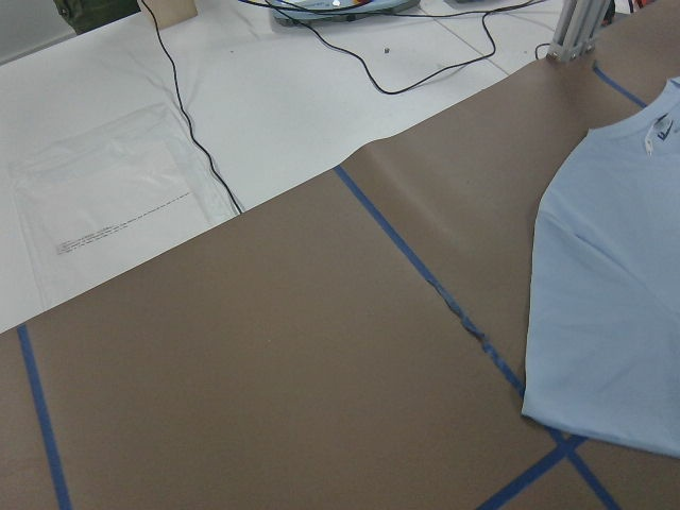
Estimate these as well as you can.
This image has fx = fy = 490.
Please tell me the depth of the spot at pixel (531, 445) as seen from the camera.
Around 44.2 centimeters.

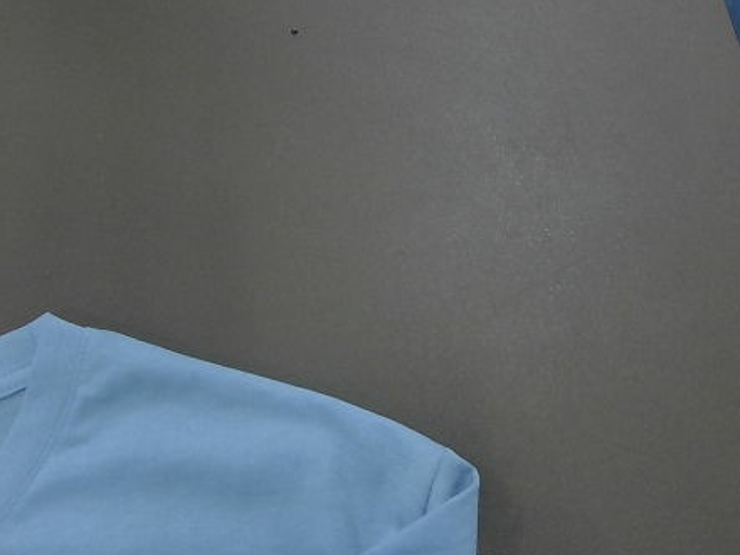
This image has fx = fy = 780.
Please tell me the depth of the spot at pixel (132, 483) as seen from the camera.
Around 29.2 centimeters.

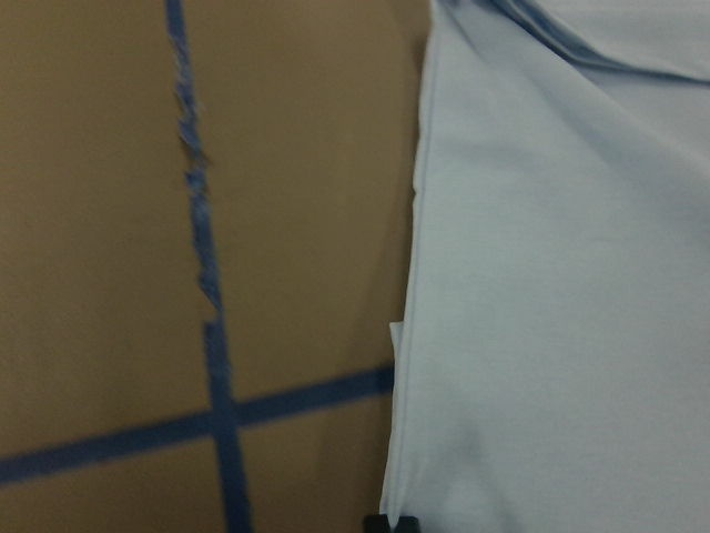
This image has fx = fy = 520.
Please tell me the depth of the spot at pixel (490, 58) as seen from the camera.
Around 26.5 centimeters.

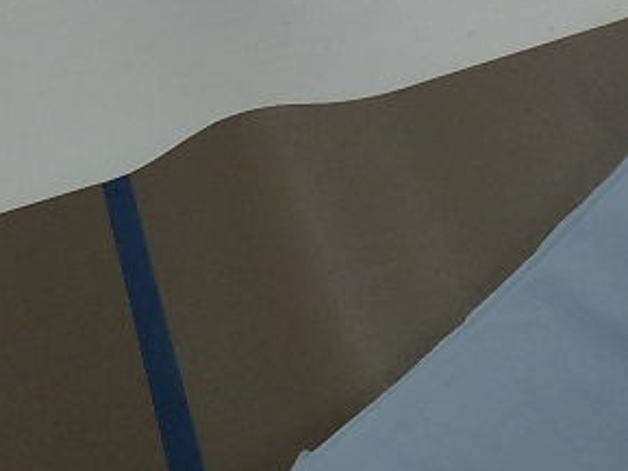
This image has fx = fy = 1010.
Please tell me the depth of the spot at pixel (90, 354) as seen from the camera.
Around 31.1 centimeters.

